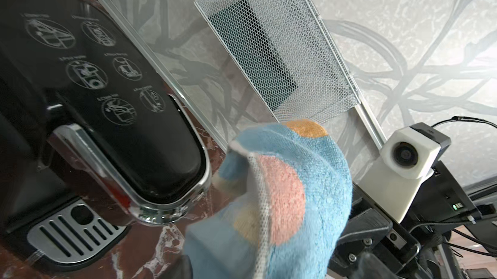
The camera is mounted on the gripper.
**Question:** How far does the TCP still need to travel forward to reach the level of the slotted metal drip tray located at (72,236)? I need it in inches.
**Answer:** About 4.9 inches, forward only.

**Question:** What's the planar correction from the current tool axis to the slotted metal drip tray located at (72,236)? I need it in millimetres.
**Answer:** To line the gripper up with the slotted metal drip tray located at (72,236) in its own frame, it should move 264 millimetres to the left and 124 millimetres down.

